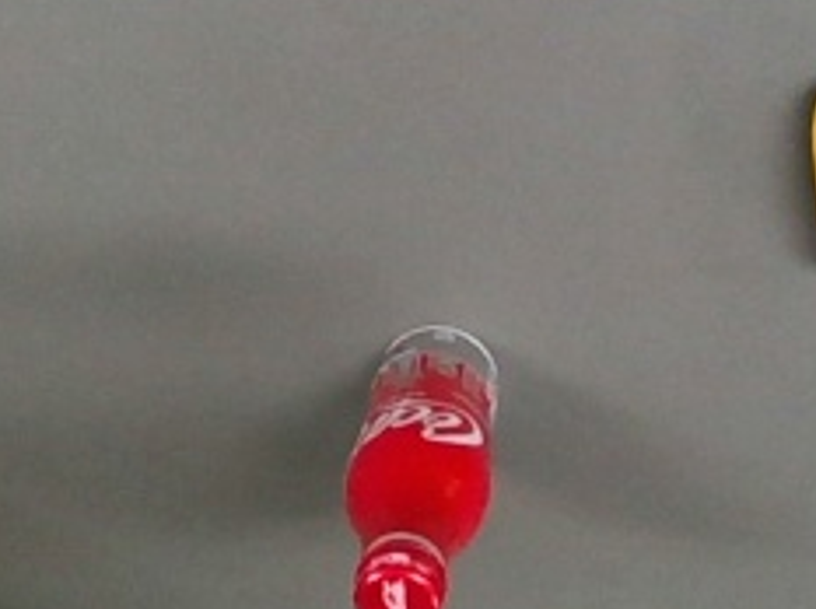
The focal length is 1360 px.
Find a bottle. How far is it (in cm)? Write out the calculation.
Position in the image: (422, 442)
Endpoints: (347, 481), (491, 487)
Span in the image = √((491 − 347)² + (487 − 481)²) = 144 px
Actual span ≈ 5.1 cm
Distance from the camera = focal length × actual span / span in the image = 1360 × 5.1 / 144 = 48.2 cm
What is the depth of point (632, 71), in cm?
53.9
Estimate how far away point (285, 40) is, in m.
0.543
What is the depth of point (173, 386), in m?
0.588
